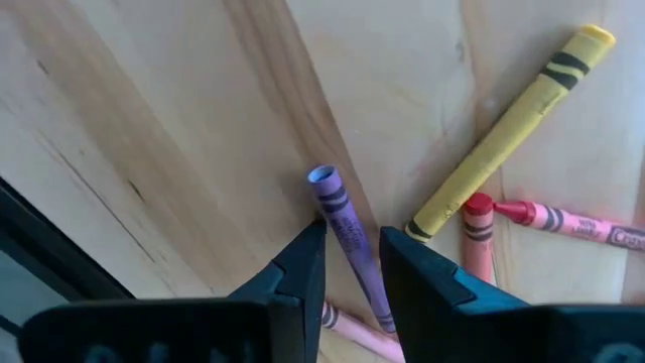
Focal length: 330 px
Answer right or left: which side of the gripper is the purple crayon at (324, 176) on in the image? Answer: Left.
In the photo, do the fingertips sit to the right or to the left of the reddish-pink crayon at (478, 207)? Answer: Left.
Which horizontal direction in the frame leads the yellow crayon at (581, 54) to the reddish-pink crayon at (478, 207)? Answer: Left.
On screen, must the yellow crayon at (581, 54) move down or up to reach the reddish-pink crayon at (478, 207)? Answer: Down.
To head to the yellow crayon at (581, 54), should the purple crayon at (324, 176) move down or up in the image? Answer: Up.
